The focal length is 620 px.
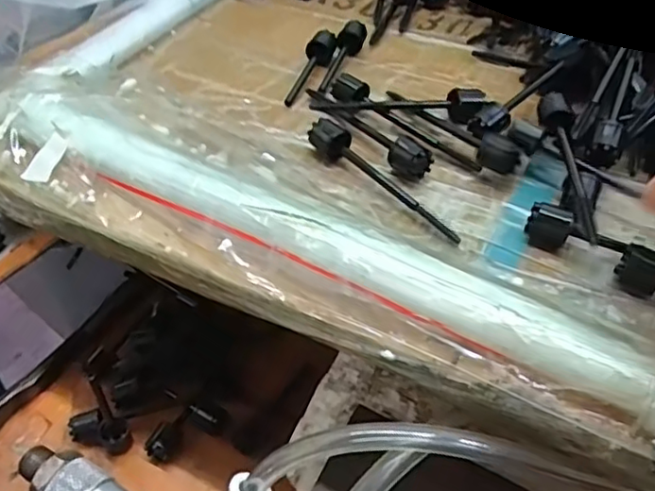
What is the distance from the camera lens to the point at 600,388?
7.27 inches

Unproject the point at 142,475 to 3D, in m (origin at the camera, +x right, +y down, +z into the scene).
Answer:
(-0.095, 0.118, 0.316)

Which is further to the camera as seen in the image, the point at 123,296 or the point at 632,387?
the point at 123,296

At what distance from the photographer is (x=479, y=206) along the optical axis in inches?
10.36

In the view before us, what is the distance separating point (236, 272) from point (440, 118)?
14.0cm

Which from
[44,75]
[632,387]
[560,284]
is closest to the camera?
[632,387]

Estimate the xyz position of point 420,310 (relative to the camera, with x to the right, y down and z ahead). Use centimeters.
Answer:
(3.1, 2.2, 20.7)

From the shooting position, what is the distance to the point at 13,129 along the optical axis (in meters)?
0.280

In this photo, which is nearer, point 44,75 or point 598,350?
point 598,350

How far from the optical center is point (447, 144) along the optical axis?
29.5 centimetres

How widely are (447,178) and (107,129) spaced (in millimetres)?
153

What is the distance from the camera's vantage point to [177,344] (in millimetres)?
360

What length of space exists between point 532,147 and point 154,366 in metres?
0.232

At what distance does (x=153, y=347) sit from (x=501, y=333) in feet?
0.745

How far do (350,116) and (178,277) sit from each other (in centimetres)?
11.9

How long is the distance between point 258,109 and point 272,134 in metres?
0.024

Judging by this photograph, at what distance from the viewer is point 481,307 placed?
0.199 m

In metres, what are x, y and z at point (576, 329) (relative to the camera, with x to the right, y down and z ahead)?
(0.078, 0.026, 0.193)

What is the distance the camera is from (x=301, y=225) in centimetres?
22.8

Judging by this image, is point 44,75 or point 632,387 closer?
point 632,387

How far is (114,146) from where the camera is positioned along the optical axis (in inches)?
10.38

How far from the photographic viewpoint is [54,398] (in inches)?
13.45

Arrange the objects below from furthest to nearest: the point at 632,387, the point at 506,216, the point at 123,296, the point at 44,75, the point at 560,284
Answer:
the point at 123,296 → the point at 44,75 → the point at 506,216 → the point at 560,284 → the point at 632,387
